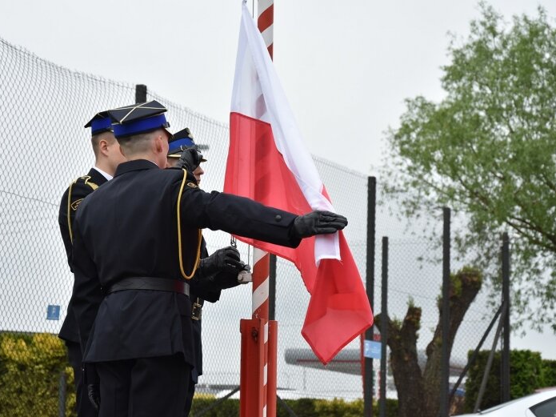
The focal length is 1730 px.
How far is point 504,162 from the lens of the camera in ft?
108

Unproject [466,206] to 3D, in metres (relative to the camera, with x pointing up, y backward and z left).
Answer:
(0.05, -33.96, -3.69)

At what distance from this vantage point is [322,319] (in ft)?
27.3

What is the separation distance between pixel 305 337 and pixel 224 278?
1.84 ft

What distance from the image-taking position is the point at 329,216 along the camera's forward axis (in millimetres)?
6714

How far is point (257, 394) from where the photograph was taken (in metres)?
9.13

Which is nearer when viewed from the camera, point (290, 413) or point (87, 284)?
point (87, 284)

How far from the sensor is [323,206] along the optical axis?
27.8 feet

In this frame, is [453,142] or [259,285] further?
[453,142]

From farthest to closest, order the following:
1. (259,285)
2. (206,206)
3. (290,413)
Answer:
(290,413) → (259,285) → (206,206)

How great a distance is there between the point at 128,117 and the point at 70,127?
5.23 meters

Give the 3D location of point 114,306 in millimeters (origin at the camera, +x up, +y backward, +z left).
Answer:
(-393, -6957, 661)

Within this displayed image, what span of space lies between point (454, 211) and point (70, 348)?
13912mm

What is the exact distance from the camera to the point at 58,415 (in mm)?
12991

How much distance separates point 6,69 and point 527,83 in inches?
922

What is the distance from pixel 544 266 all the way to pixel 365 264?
14.3 meters

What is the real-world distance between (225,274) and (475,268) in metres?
14.0

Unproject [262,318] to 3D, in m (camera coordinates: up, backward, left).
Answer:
(-0.60, -9.33, 0.08)

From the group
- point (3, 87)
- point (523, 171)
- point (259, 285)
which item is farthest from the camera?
point (523, 171)

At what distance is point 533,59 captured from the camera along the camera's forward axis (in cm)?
3402

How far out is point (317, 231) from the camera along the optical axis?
670 centimetres

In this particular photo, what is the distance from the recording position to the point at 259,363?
9198mm
